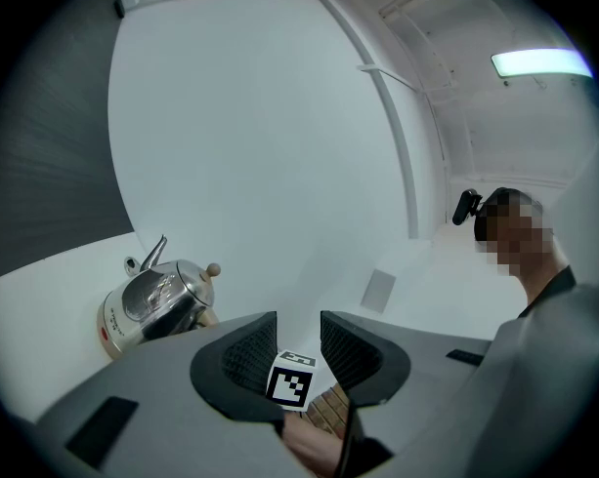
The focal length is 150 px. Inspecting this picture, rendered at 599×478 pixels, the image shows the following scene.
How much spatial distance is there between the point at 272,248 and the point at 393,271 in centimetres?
65.9

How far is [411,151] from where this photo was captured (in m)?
0.777

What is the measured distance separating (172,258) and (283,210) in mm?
395

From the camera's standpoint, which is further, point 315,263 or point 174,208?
point 315,263

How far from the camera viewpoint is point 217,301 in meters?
0.440

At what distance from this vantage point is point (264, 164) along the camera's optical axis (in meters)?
0.455

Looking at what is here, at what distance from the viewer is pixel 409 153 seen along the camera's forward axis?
0.764 metres

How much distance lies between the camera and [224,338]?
0.215 ft

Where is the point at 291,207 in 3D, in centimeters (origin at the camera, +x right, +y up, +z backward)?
(-2.8, 11.4, -52.1)

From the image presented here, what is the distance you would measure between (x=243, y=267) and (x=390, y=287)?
28.09 inches

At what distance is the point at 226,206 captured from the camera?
421 millimetres

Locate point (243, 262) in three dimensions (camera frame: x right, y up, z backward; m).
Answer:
(-0.185, -0.080, -0.468)

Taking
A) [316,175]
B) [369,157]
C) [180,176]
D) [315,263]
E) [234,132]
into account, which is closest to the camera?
[180,176]

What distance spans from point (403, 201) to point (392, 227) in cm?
23.1

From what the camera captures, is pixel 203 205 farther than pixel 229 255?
No

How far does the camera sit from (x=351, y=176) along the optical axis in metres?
0.632

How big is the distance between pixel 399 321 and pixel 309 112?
1.086 m

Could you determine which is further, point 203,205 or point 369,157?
point 369,157

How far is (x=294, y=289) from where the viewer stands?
0.572 m

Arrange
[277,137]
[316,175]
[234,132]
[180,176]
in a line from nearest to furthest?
[180,176], [234,132], [277,137], [316,175]

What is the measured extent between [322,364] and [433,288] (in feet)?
2.613

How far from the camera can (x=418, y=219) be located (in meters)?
0.895

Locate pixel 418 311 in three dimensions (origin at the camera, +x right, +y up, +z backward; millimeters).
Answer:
(653, -400, -628)
